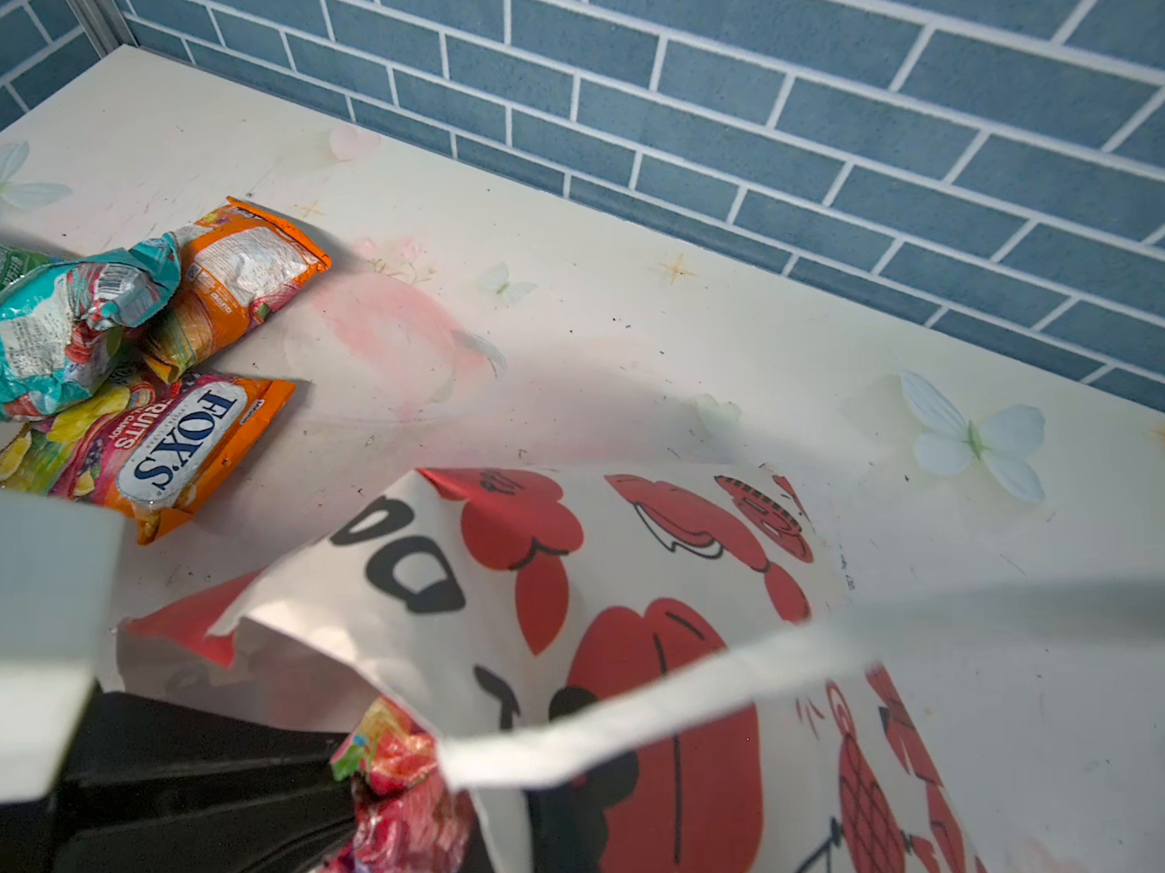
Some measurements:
The orange candy packet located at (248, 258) is the goal; which way does the paper bag located at (443, 589) move relative to the camera: farther or closer?
Farther.
Looking at the gripper camera image, is the orange candy packet wider than 200 mm? (Y/N)
N.
In the picture, would the orange candy packet be moved right or left to get to the paper bag located at (443, 589)?
Right.
Against the orange candy packet, is the paper bag located at (443, 589) down or up in the picture?
Down.
